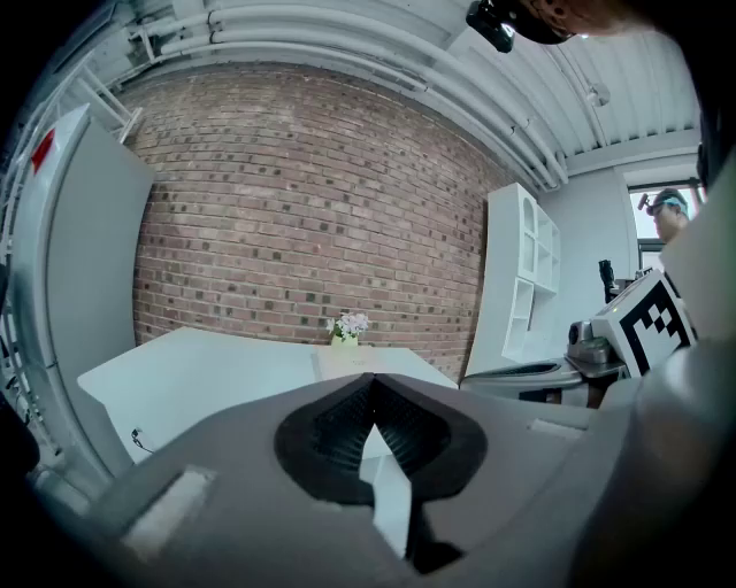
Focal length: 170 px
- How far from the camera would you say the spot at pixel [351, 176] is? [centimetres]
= 81.2
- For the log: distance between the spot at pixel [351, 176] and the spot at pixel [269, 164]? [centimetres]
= 42.0
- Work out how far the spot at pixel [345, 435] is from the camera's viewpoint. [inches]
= 2.6
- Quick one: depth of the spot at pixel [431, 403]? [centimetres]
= 6.2
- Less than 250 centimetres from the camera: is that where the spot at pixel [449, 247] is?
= Yes.
